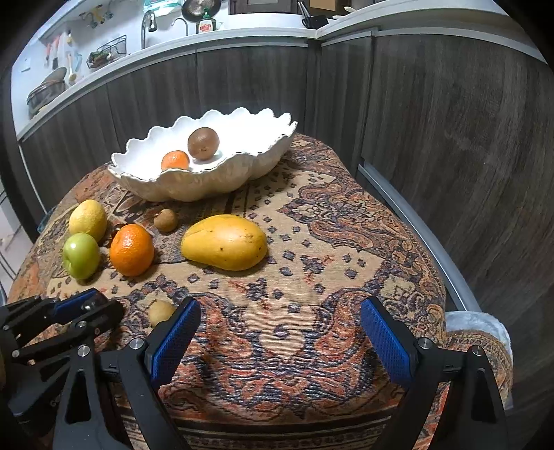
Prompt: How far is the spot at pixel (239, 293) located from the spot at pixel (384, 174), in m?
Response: 0.382

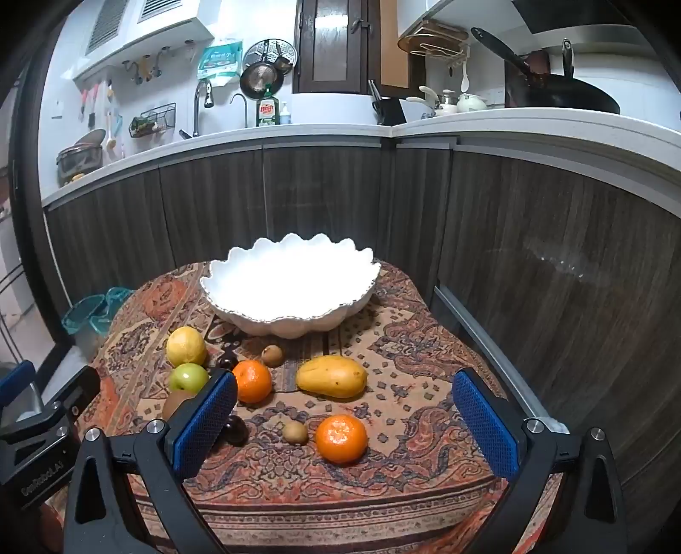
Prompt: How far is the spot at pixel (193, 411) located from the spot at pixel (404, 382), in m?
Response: 0.253

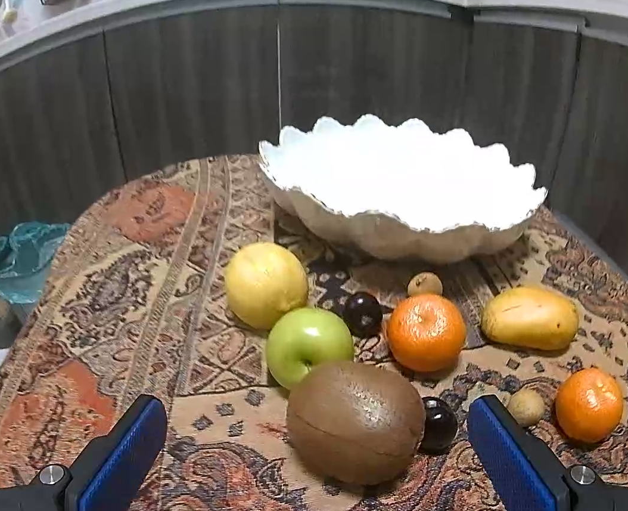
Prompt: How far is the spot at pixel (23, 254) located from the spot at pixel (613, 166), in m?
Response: 1.304

